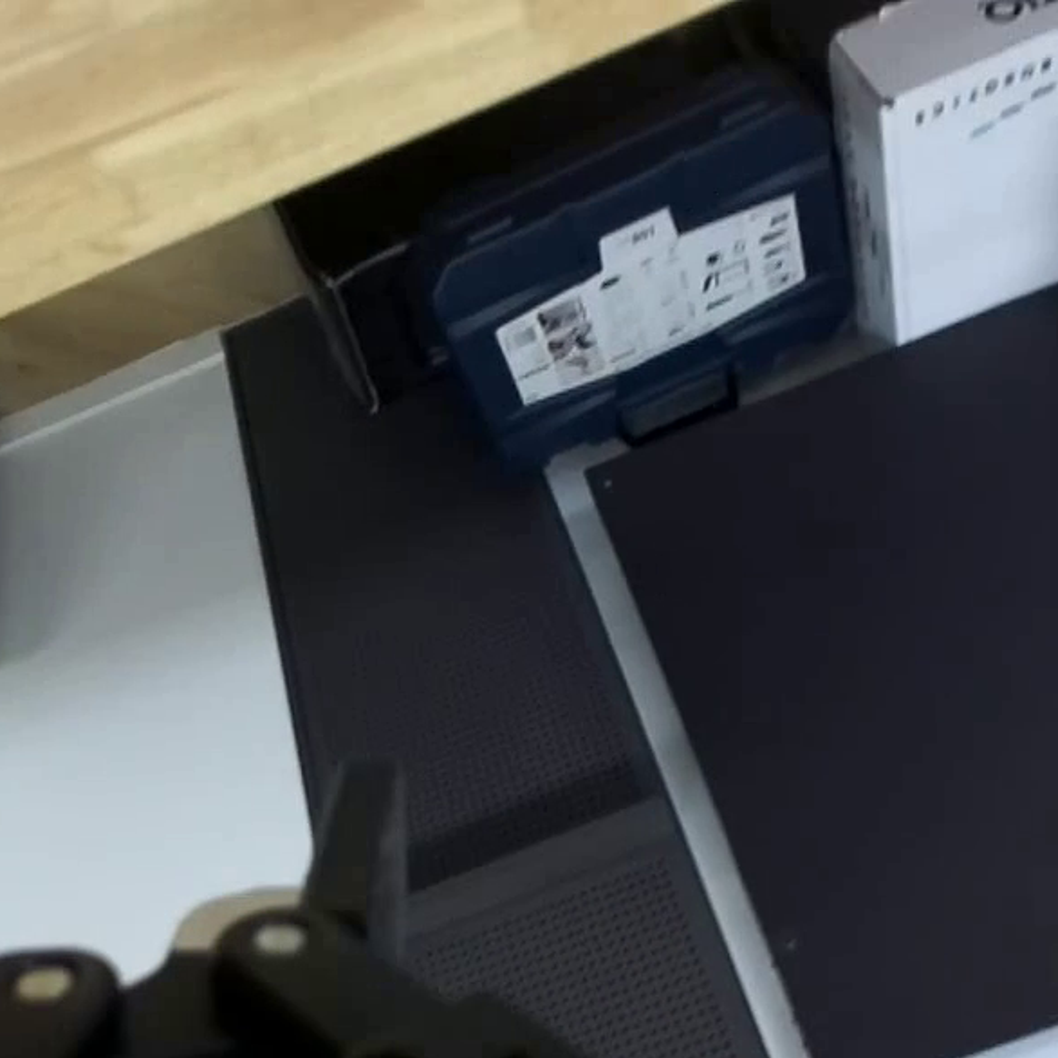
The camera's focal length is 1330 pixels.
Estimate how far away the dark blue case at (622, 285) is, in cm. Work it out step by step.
Real span ≈ 38.0 cm
Opposite edges: (454, 365), (838, 185)
Span in the image = sqrt((838 - 454)^2 + (365 - 185)^2) = 424 px
Depth = focal length * real span / span in the image = 1330 * 38.0 / 424 = 119.2 cm
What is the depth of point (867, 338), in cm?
130.8
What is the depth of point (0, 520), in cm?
160.2
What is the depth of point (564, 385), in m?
1.276
